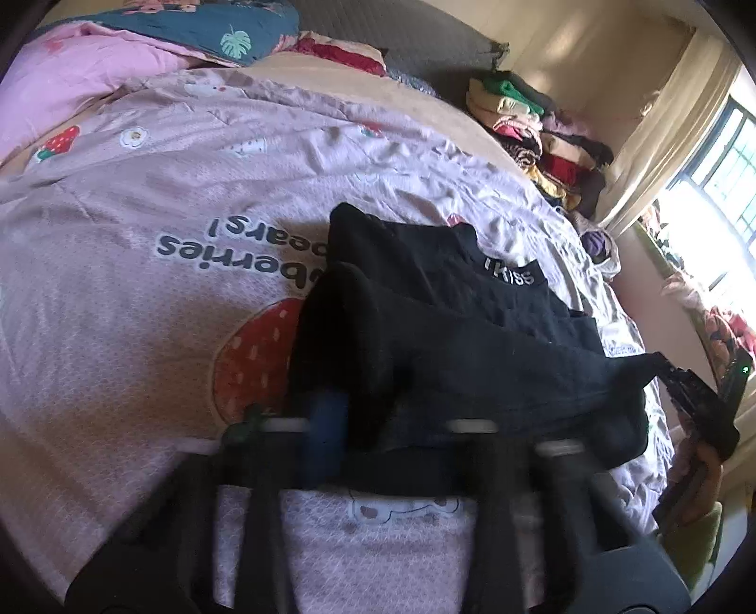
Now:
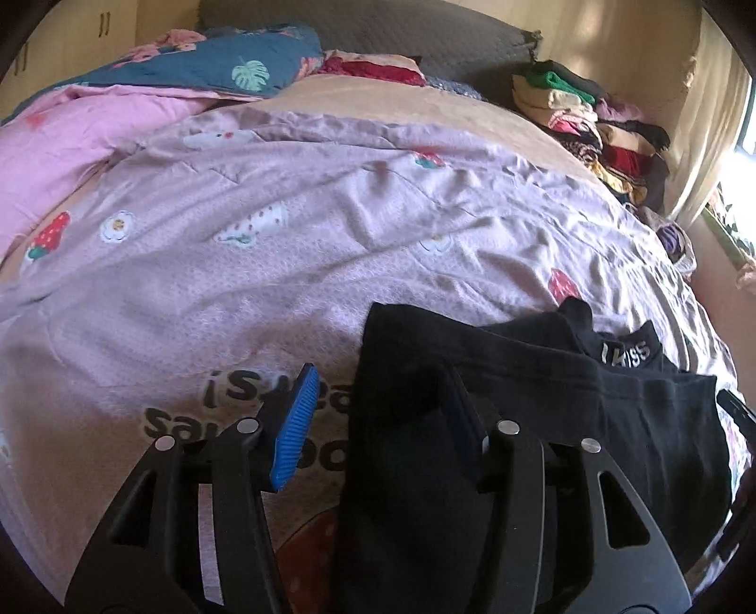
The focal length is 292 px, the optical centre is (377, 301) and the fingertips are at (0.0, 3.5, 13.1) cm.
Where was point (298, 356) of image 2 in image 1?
[272, 216]
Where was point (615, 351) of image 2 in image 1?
[496, 264]
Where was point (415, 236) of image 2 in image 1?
[352, 172]
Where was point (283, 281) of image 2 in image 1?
[264, 180]
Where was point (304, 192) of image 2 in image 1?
[279, 135]
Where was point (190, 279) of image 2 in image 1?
[199, 171]
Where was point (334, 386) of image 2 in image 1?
[292, 235]
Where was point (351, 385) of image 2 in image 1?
[304, 238]
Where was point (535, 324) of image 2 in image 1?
[428, 228]
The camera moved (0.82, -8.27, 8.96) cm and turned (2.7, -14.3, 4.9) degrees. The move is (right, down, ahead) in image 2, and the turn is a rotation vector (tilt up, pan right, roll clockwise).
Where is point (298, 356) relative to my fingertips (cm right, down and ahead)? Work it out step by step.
Same point in image 1: (272, 216)
Lens distortion: too large to triangulate
Estimated depth ≈ 15.0 cm
Right of the camera ≈ -4.2 cm
Down from the camera ≈ 3.0 cm
From the fingertips = (right, down, depth) - fingertips = (-4.2, 3.0, 15.0) - (0.0, 3.5, 13.1) = (-4.2, -0.5, 1.9) cm
If I closed now, would that point be between the fingertips? no
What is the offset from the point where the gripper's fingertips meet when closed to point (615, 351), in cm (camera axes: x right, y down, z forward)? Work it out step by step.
Same point in image 1: (496, 264)
Lens distortion: too large to triangulate
Estimated depth ≈ 17.8 cm
Right of the camera ≈ 19.6 cm
Down from the camera ≈ 4.2 cm
From the fingertips = (right, down, depth) - fingertips = (19.6, 4.2, 17.8) - (0.0, 3.5, 13.1) = (19.6, 0.7, 4.7) cm
If I closed now, would that point be between the fingertips? no
